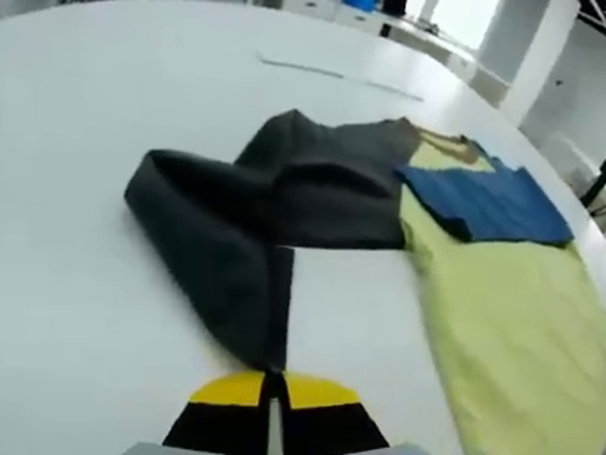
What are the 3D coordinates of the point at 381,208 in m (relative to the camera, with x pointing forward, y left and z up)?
(0.227, -0.058, 0.014)

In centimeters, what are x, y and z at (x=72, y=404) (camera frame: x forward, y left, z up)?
(8.9, 9.5, -7.5)

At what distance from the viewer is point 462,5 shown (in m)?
3.836

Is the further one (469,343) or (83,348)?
(469,343)

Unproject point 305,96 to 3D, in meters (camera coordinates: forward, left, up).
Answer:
(0.342, -0.006, 0.152)

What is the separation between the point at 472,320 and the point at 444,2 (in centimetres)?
619.0

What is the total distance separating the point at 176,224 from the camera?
0.480 ft

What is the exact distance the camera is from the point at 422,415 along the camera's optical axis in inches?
5.25

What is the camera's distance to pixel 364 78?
18.33 inches

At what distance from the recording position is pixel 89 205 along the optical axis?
6.27 inches

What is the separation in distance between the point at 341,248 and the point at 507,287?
0.503 ft

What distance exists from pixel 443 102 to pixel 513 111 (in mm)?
4029

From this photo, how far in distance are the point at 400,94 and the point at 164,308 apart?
485mm

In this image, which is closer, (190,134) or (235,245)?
(235,245)

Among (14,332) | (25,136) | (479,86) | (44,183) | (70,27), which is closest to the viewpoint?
(14,332)

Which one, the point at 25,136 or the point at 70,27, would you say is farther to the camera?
the point at 70,27

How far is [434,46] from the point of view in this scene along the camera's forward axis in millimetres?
2549

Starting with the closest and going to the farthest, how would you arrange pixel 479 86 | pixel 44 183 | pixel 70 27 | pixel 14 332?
pixel 14 332, pixel 44 183, pixel 70 27, pixel 479 86

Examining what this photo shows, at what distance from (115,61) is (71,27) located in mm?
313

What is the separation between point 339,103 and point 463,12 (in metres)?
5.691

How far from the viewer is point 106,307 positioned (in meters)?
0.125

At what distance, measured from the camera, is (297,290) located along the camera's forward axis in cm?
16.4

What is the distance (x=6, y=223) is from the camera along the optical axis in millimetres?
129
